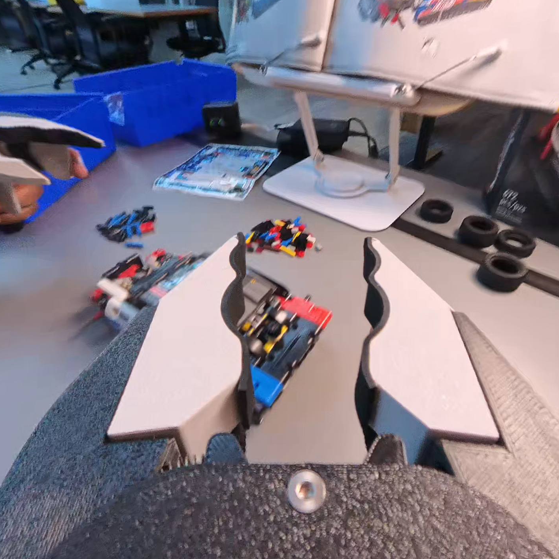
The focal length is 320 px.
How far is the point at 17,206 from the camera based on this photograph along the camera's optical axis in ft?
1.031

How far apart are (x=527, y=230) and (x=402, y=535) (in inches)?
18.37

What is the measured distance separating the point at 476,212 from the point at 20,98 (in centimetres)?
82.5

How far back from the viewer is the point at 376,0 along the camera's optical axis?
30.4 cm

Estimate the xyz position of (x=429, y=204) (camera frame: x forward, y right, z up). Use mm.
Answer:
(434, 218, 109)

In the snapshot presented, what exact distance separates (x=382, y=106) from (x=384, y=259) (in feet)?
1.045

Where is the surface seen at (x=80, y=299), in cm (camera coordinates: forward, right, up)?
(36.9, -21.1, -2.0)

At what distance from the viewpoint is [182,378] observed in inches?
2.96

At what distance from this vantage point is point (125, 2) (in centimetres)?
360.1

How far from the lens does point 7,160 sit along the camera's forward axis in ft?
0.920

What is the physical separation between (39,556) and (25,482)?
1.3cm

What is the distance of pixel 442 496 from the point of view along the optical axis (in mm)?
48

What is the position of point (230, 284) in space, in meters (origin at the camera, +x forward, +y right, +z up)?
(0.103, -0.015, -0.001)

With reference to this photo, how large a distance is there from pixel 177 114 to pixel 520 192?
2.157 ft

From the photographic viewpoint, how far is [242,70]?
445mm

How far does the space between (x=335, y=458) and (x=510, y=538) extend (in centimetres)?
20.6

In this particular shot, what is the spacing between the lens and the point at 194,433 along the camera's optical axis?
6.6cm

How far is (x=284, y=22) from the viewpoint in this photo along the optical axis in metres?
0.360
